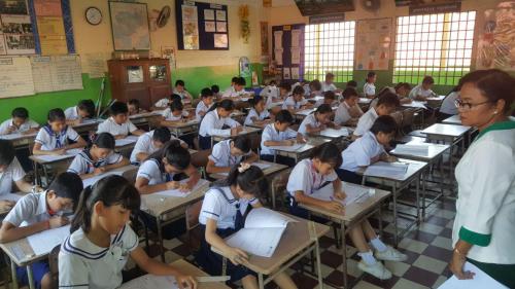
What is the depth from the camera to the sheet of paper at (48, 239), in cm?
198.0
